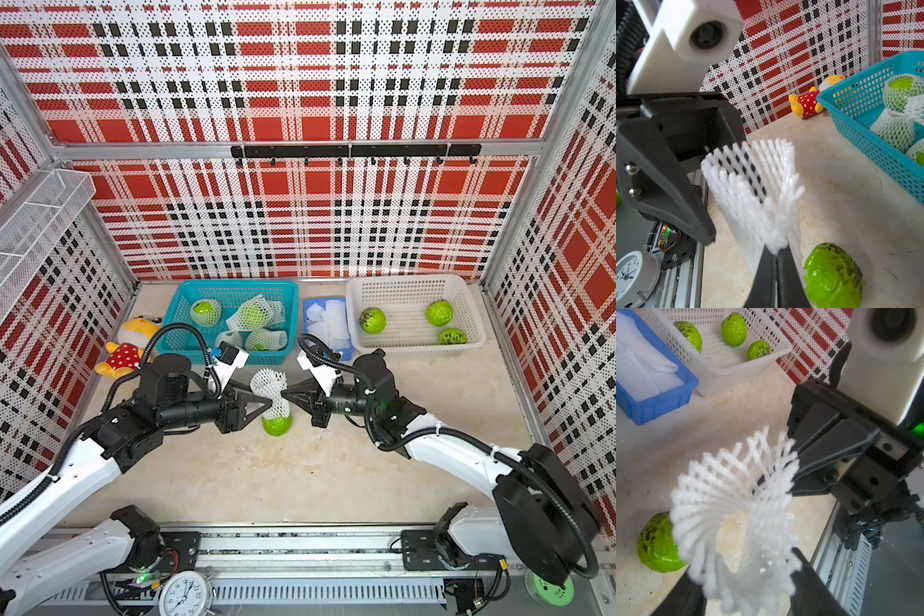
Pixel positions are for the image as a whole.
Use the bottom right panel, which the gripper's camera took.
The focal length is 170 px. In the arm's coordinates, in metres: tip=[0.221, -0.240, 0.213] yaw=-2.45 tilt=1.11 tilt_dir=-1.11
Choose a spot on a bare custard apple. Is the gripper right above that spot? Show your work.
Bare custard apple: at (658, 547)
Going straight down, the gripper lands at: (748, 558)
Offset right in the picture ≈ -0.047 m
Offset up in the picture ≈ 0.022 m
Picture right, in the arm's axes = (cos(yaw), sin(yaw)) = (cos(-2.45), sin(-2.45)) = (-0.770, -0.638)
Picture up, in the arm's axes = (-sin(yaw), cos(yaw)) = (0.638, -0.770)
Move = offset right * picture right + offset up * picture up = -0.047 * (-0.770, -0.638) + 0.022 * (0.638, -0.770) = (0.050, 0.013) m
New position = tip + move = (0.221, -0.240) + (0.050, 0.013) = (0.271, -0.227) m
Distance to move = sqrt(0.050^2 + 0.013^2) = 0.052 m
Lined up (within 0.02 m)? 0.052 >= 0.02, so no
